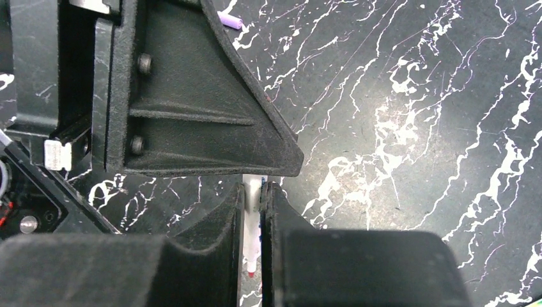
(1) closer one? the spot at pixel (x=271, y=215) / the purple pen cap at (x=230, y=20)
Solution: spot at pixel (x=271, y=215)
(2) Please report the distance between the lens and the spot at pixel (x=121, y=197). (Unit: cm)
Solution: 31.1
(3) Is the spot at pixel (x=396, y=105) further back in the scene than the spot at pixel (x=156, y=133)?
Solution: Yep.
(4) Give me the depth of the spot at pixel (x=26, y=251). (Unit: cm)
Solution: 3.3
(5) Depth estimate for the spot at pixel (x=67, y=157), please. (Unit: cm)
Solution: 8.0
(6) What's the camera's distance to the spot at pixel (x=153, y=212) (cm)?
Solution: 30.4
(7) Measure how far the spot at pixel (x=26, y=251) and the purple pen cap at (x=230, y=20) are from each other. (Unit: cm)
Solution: 34.4
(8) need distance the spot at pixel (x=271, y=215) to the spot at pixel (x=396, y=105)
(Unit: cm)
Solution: 25.2
